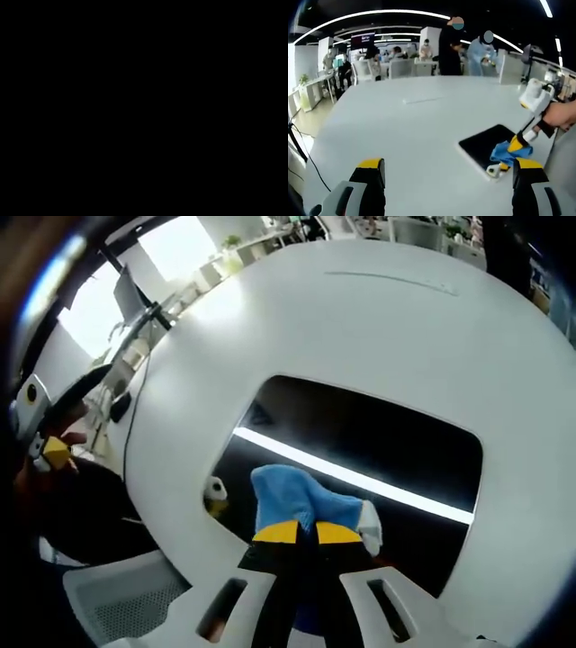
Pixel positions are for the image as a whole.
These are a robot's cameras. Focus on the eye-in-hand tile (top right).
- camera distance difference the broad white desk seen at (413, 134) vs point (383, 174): 27 cm
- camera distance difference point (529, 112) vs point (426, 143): 19 cm
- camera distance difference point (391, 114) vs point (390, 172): 24 cm
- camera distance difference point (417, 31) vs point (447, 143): 450 cm
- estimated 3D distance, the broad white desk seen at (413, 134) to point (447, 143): 11 cm
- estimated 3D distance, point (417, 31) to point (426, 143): 606 cm
